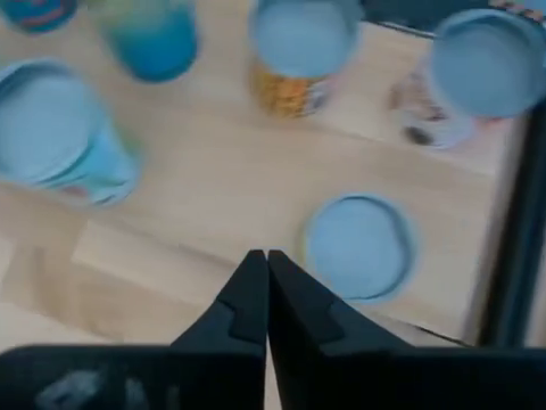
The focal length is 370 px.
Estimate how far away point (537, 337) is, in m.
0.247
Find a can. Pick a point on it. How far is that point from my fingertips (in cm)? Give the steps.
Where the fingertips would meet: pixel (268, 266), depth ≈ 10.9 cm
Can: pixel (49, 146), depth ≈ 18.2 cm
Forward = object depth - fingertip depth = 18.2 - 10.9 = 7.3 cm
Right of the fingertips ≈ -10.1 cm
Down from the fingertips ≈ -4.7 cm
Straight-line distance = sqrt(forward^2 + right^2 + down^2) = sqrt(7.3^2 + (-10.1)^2 + (-4.7)^2) = 13.3 cm
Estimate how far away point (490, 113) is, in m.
0.191
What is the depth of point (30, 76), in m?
0.187
